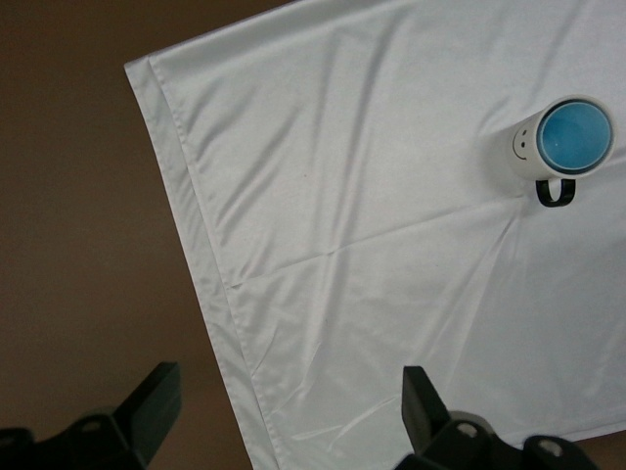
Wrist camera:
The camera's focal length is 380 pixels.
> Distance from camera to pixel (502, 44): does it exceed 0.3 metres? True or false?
True.
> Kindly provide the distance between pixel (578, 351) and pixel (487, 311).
0.140 metres.
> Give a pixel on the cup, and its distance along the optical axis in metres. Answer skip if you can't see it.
(575, 137), 0.467 metres
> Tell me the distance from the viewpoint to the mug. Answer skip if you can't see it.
0.466 metres.
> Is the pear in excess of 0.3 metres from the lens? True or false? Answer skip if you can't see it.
skip
